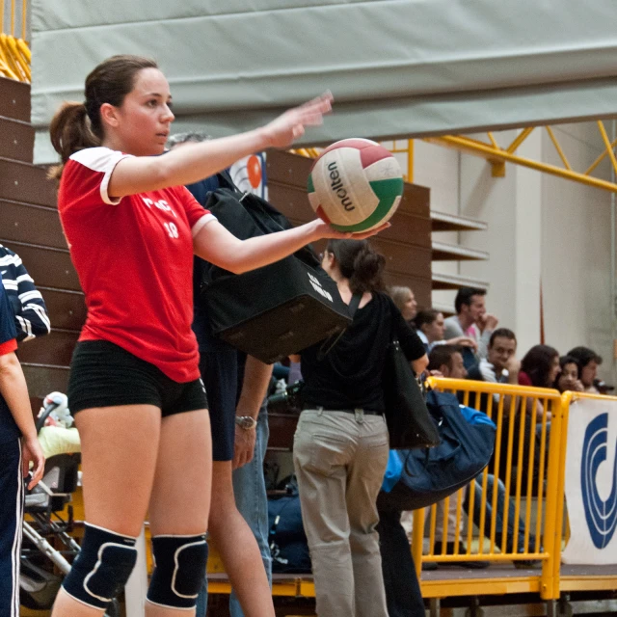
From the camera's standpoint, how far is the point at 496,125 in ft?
29.1

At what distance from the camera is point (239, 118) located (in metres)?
9.54

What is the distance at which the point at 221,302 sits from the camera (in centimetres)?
739

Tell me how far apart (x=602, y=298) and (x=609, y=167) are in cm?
223

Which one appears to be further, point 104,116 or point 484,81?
point 484,81

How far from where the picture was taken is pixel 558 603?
1393cm

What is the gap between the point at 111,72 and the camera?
6262 millimetres

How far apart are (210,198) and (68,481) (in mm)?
4174

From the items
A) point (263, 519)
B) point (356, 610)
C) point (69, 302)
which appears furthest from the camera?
point (69, 302)

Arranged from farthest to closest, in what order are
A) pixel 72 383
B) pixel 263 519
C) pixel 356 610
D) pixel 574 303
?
1. pixel 574 303
2. pixel 356 610
3. pixel 263 519
4. pixel 72 383

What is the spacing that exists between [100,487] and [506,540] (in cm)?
766

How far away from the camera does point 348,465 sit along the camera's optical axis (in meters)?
10.2

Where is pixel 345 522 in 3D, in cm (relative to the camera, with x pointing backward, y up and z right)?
(-1002, -97, 17)

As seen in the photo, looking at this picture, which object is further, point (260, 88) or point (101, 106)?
point (260, 88)

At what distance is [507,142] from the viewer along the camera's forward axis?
29734 millimetres

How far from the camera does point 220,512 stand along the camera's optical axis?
728cm

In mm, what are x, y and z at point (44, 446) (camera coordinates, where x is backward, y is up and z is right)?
(-11836, -740, -1411)

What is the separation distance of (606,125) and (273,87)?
26.6 metres

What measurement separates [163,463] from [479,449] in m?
5.64

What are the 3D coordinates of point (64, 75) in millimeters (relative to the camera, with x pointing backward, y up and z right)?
(-9937, 1046, -1098)

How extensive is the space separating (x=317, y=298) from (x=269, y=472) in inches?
335

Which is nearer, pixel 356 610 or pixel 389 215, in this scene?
pixel 389 215

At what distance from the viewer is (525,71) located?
28.5 feet
